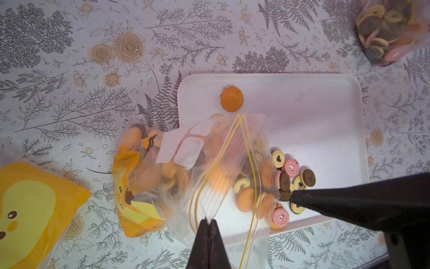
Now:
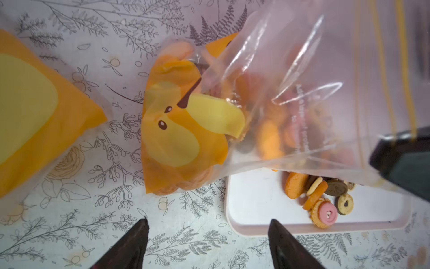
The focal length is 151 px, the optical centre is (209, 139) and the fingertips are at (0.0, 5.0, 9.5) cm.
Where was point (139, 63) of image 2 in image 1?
[106, 145]
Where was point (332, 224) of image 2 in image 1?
[285, 224]
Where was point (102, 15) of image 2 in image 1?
[73, 121]
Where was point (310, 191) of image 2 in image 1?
[257, 204]
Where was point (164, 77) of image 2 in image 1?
[122, 163]
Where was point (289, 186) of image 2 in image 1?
[240, 203]
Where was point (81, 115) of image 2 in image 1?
[72, 201]
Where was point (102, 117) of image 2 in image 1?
[88, 194]
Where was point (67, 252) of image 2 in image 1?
out of view
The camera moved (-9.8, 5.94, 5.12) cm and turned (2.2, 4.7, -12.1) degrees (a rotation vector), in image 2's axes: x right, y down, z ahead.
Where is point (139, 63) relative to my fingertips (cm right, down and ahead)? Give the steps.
In image 1: (106, 145)
Lens distortion: small, but non-square pixels can throw off triangulation
Depth by eye: about 16.3 cm
Right of the camera: about -7.6 cm
Down from the camera: about -7.7 cm
From the fingertips = (right, down, depth) - fingertips = (-7.6, -7.7, 16.3) - (0.0, 5.0, 9.5) = (-7.6, -12.7, 6.8) cm
If I closed now, would that point be between the fingertips? no
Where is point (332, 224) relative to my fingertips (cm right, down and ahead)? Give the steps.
In image 1: (285, 224)
Lens distortion: small
Corrected for the turn = (285, 224) rotated by (-2.2, -4.7, 12.1) degrees = (252, 242)
Shift in x = 252 - 332 = -80 px
Pixels from centre = 252 - 209 = 43 px
Depth = (focal length * move right - pixels from centre * move ahead) / shift = (151 * (-9.8) - 43 * 5.12) / (-80) = (-1479.8 - 220.16) / (-80) = -1699.96 / (-80) = 21.2 cm
Right of the camera: about 17.3 cm
Down from the camera: about 11.2 cm
From the fingertips = (right, down, depth) - fingertips = (17.3, 11.2, 21.2) - (0.0, 5.0, 9.5) = (17.3, 6.2, 11.7) cm
If I closed now, would that point be between the fingertips? no
